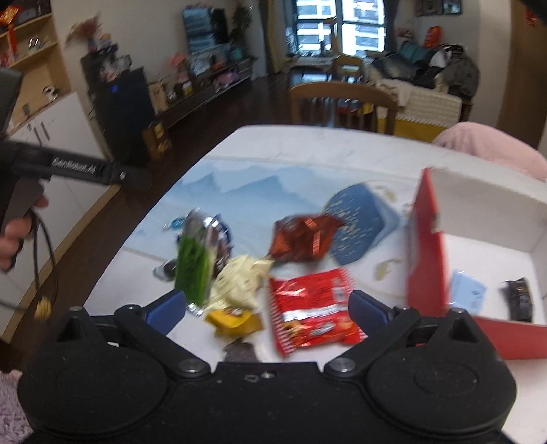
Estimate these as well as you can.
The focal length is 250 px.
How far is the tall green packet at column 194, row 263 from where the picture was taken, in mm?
294 mm

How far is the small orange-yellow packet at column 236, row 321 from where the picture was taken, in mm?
235 mm

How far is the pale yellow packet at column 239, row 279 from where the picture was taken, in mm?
275 mm

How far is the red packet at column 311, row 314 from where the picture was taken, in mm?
249 mm

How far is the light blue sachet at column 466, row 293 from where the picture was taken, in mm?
242 mm

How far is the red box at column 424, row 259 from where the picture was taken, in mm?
238 mm

